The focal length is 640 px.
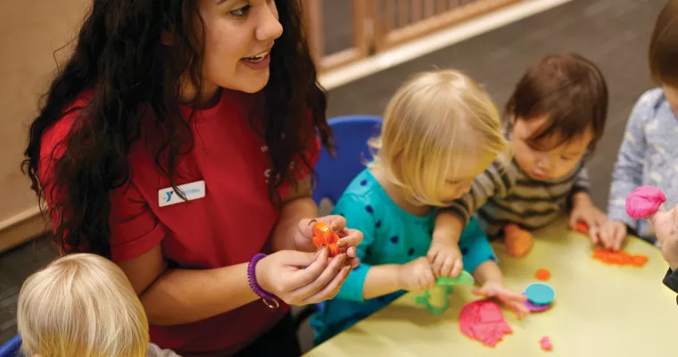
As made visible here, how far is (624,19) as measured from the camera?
375 cm

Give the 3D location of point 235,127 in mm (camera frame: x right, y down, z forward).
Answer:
(-178, -89, 1108)

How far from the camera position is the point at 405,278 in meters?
1.14

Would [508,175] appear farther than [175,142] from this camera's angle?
Yes

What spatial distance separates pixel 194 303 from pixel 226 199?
0.18 metres

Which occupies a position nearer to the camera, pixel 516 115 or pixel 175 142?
pixel 175 142

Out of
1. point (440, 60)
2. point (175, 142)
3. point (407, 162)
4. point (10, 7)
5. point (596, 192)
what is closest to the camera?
point (175, 142)

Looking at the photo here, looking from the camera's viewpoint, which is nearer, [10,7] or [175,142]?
[175,142]

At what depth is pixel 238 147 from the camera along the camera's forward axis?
1.11m

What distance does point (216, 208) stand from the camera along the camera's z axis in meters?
1.09

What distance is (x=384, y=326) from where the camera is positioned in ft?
3.67

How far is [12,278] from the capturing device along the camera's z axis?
2111 millimetres

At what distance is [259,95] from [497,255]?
22.8 inches

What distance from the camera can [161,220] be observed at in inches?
40.3

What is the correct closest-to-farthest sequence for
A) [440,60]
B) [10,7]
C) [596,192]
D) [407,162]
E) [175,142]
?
[175,142]
[407,162]
[10,7]
[596,192]
[440,60]

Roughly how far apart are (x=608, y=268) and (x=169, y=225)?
0.84 meters

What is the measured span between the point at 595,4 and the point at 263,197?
3475 mm

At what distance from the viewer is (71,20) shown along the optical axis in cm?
211

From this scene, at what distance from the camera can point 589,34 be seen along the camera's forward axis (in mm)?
3604

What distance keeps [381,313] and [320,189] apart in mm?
498

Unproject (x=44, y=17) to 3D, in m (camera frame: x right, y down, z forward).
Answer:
(-0.95, -0.52, 2.07)

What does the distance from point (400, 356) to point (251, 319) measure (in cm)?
32

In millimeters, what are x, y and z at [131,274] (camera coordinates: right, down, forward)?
(-332, 153, 1024)
